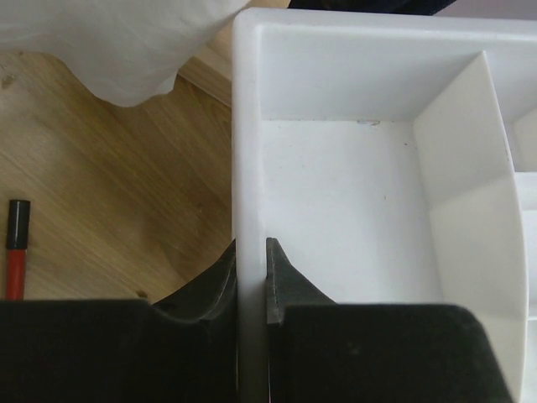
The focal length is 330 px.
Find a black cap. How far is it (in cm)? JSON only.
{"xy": [19, 207], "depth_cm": 25.1}
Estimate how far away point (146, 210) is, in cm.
32.5
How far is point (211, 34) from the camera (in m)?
0.127
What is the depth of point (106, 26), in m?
0.122
